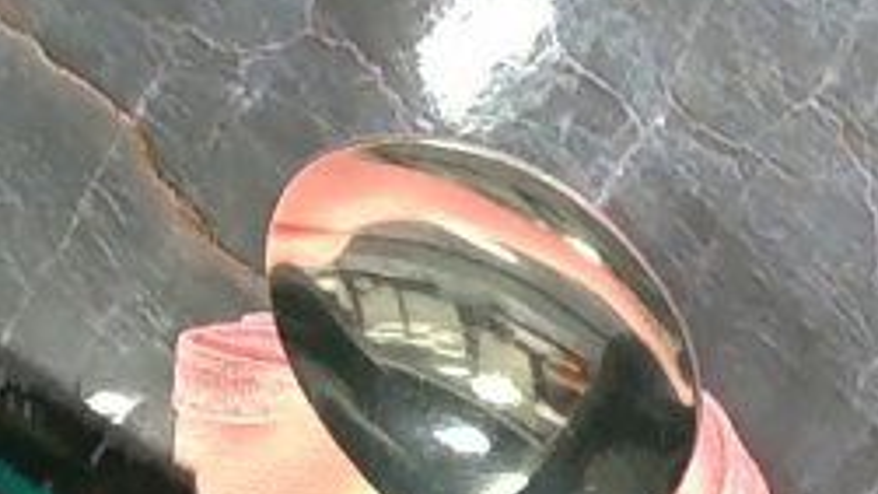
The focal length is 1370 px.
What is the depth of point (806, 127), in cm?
15.9
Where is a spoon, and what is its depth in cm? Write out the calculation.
Location: (480, 341)
Opposite edges: (358, 466), (603, 220)
Size in pixels = √((603 − 358)² + (466 − 220)²) = 347 px
Physical size ≈ 3.1 cm
Depth = focal length × physical size ÷ size in pixels = 1370 × 3.1 ÷ 347 = 12.2 cm
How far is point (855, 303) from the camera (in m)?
0.162
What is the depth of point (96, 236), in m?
0.172
